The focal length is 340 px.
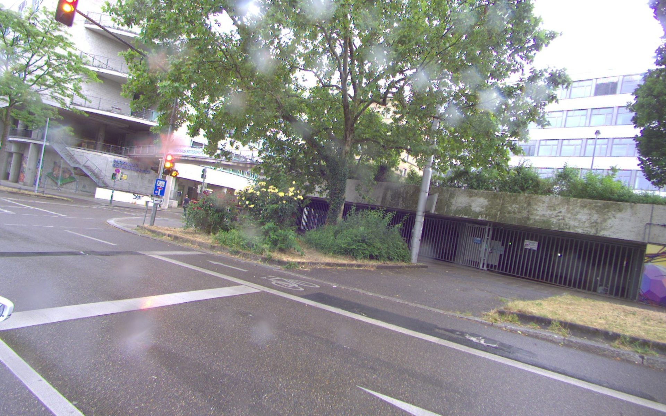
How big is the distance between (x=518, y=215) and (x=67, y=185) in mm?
43408

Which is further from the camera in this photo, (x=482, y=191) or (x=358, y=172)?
(x=358, y=172)

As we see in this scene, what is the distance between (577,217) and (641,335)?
435 inches

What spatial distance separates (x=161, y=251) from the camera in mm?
9527

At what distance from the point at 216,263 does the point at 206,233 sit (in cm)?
518

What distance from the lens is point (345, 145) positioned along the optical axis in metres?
16.3

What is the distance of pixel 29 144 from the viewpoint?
39.0m

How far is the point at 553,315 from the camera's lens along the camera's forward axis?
677 centimetres

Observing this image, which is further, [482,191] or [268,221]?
[482,191]

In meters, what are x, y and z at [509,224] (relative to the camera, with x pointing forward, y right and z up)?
(17.11, 8.74, -0.34)

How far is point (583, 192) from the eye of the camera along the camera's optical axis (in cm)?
1602

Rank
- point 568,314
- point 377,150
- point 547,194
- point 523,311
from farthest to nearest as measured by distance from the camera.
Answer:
point 377,150
point 547,194
point 568,314
point 523,311

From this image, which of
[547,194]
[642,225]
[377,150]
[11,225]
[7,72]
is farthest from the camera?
[7,72]

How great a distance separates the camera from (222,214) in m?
13.3

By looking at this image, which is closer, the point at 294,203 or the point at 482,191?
the point at 294,203

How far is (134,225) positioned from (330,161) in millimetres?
9425

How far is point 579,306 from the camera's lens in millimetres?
8672

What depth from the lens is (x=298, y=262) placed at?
9.84 metres

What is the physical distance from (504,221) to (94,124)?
47206 mm

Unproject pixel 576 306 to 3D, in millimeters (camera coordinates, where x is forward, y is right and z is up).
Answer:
(8901, 6292, -2226)

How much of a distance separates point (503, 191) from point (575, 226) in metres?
3.61

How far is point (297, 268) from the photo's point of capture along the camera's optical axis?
958 centimetres

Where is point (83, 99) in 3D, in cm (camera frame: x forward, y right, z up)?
(3121, -2286, 1037)
